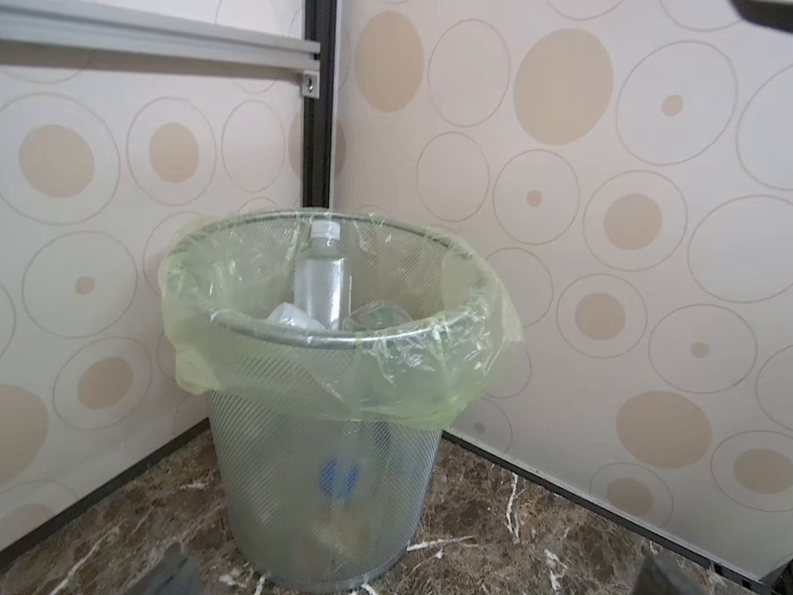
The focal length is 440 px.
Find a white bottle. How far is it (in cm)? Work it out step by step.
Location: (321, 296)
Endpoints: (295, 274), (346, 274)
Size in the image = 346 - 295 = 51 px
Real size ≈ 5.1 cm
Depth = focal length × real size / size in the image = 440 × 5.1 / 51 = 44.0 cm
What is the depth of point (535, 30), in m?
0.474
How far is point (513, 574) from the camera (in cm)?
46.5
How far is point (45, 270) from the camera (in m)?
0.408
